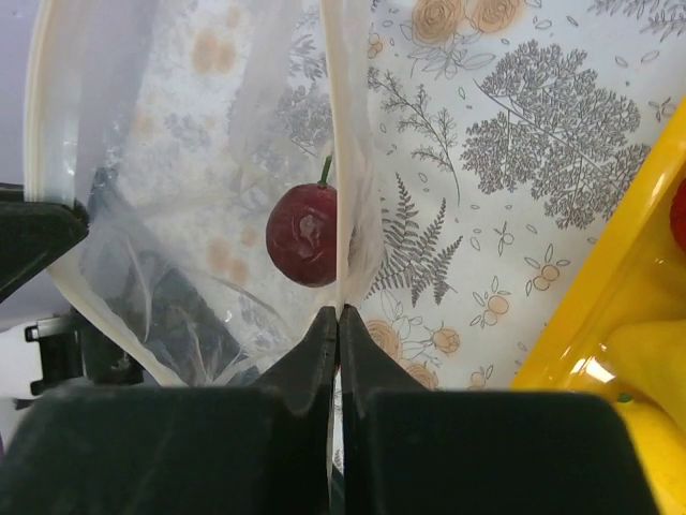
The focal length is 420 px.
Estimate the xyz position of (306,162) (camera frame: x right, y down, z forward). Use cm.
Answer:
(-3.2, -8.6, 36.2)

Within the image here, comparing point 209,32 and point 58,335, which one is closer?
point 58,335

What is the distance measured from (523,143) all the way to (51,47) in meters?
0.232

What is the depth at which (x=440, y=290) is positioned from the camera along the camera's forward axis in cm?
28.8

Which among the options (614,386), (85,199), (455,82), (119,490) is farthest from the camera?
(455,82)

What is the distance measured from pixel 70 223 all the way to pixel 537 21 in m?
0.262

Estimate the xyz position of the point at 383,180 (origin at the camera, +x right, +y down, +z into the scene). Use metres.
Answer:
(0.030, -0.060, 0.313)

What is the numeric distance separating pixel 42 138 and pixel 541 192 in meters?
0.238

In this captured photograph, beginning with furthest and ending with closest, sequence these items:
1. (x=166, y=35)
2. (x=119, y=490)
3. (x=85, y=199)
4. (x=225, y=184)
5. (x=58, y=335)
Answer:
(x=166, y=35) → (x=225, y=184) → (x=58, y=335) → (x=85, y=199) → (x=119, y=490)

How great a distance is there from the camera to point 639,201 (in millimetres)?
164

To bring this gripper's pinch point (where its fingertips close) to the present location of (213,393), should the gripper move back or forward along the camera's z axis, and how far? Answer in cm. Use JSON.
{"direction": "back", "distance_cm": 11.5}

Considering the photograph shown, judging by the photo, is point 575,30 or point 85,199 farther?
point 575,30

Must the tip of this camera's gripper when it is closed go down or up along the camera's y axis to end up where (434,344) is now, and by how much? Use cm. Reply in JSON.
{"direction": "down", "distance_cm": 3.8}

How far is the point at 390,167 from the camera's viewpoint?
30.9cm

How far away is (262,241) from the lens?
1.316ft

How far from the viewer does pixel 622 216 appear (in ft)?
0.553

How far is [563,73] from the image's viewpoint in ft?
0.772

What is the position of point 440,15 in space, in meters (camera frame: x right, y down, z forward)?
(0.065, -0.166, 0.281)

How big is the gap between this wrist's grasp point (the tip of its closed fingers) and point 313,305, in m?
0.212

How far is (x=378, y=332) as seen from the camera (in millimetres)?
320

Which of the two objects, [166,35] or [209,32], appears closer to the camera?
[209,32]

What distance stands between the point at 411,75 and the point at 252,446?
307 millimetres

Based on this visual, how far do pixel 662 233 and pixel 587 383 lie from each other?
0.284 ft

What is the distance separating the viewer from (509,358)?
259 mm

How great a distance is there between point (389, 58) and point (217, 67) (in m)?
0.218

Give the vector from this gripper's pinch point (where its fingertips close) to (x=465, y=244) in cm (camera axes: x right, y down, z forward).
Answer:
(8.1, -3.1, 12.6)

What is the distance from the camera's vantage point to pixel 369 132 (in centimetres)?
30.7
